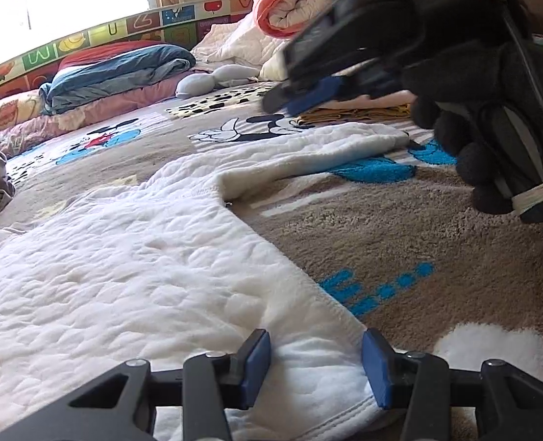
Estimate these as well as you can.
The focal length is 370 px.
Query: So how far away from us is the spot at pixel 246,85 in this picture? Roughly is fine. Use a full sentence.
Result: Judging by eye, the spot at pixel 246,85 is 102 centimeters from the camera.
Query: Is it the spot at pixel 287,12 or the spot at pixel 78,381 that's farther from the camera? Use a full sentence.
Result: Ranking the spot at pixel 287,12 and the spot at pixel 78,381 by depth, the farther comes out as the spot at pixel 287,12.
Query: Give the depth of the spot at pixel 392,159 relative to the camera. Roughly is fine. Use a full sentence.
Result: Measured from the camera, the spot at pixel 392,159 is 32 centimeters away.
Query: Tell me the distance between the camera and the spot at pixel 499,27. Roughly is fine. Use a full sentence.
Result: The distance between the lens and the spot at pixel 499,27 is 13 centimeters.
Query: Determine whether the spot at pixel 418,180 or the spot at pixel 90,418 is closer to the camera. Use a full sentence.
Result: Of the spot at pixel 90,418 and the spot at pixel 418,180, the one nearer the lens is the spot at pixel 90,418.
